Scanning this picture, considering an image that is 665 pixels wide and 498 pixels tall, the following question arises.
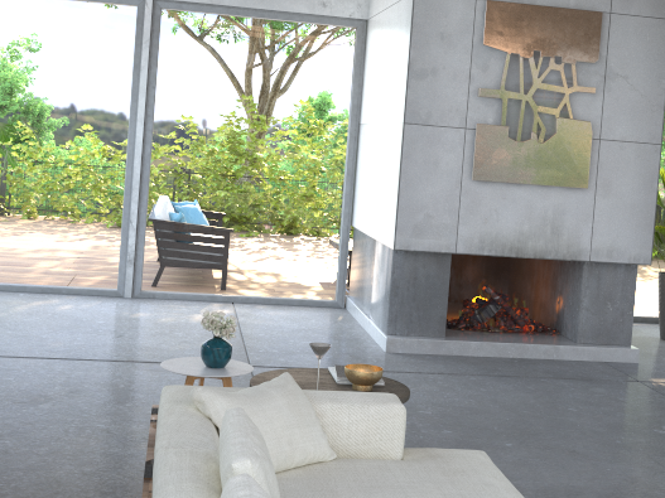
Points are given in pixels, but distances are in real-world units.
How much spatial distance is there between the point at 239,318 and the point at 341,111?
2.20 meters

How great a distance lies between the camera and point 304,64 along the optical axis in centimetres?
1022

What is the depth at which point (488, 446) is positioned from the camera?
5915 millimetres

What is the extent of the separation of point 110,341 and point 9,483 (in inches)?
129

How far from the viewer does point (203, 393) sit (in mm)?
4140

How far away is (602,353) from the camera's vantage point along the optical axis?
861 cm

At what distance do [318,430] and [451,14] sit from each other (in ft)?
15.3

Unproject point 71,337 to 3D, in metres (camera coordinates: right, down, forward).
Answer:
(-1.85, 0.62, 8.15)

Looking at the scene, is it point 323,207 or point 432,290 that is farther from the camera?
point 323,207

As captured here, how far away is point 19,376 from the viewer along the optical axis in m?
6.83

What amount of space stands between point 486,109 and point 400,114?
2.12ft

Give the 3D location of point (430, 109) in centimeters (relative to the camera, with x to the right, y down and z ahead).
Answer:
(73, -104, 824)

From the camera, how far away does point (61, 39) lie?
32.6 ft

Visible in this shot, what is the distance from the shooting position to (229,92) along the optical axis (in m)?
10.2

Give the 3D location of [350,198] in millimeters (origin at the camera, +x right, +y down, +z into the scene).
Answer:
(166, -469, 10363)

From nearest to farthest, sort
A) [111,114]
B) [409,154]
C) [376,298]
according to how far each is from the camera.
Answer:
[409,154] → [376,298] → [111,114]

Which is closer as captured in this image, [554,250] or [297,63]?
[554,250]

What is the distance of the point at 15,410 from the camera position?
604 centimetres

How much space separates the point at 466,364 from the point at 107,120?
4.06 m

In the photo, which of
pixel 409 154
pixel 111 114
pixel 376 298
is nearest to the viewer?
pixel 409 154

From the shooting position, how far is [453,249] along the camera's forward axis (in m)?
8.37

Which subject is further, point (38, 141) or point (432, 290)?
point (38, 141)

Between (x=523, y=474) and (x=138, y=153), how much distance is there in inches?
223
